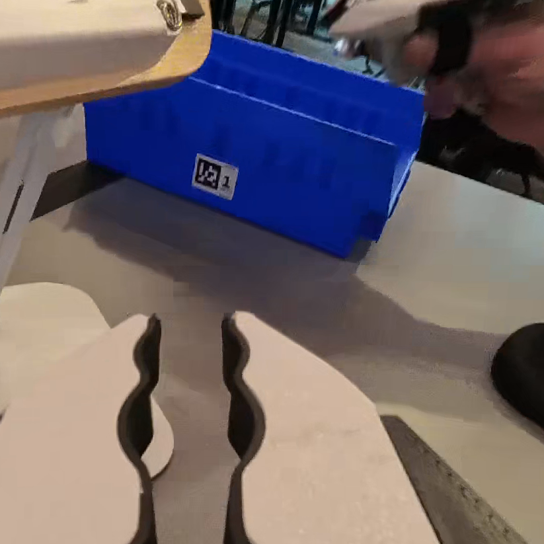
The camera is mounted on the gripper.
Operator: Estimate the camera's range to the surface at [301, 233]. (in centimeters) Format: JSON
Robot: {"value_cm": 48.2}
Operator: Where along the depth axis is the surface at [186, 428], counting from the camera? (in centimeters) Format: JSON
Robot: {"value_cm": 27.1}
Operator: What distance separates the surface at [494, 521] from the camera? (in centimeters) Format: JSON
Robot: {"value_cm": 7.5}
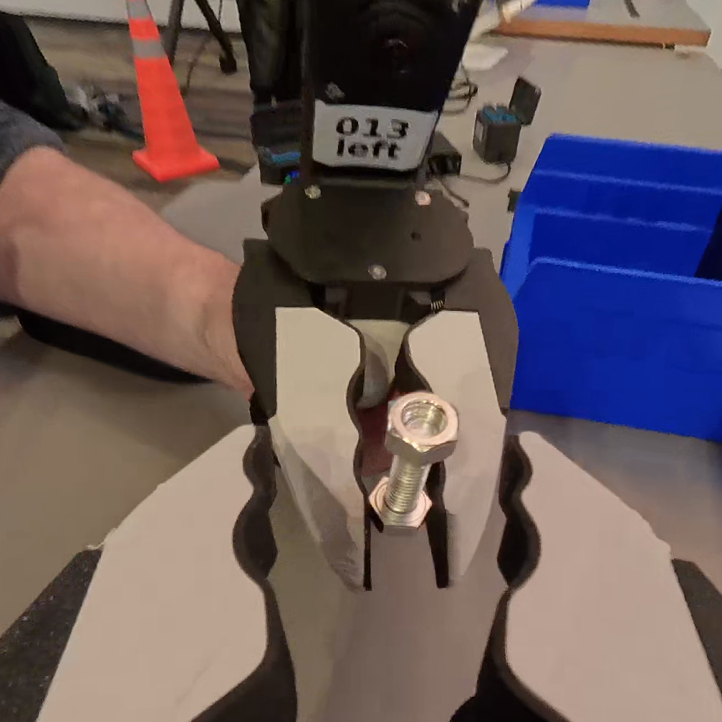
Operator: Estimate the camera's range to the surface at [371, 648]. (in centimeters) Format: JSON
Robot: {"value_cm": 22.6}
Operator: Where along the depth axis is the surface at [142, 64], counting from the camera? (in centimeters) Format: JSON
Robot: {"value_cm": 270.2}
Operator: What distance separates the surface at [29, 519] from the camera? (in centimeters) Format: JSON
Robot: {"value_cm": 28.5}
